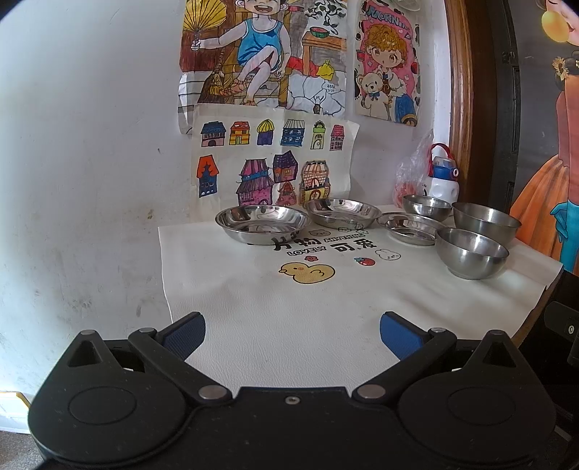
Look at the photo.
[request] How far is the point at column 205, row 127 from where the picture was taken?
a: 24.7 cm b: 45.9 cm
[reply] b
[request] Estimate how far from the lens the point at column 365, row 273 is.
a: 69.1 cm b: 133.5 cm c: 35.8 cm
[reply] c
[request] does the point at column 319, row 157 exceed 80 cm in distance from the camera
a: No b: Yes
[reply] a
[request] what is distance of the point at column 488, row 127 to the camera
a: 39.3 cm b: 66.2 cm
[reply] b
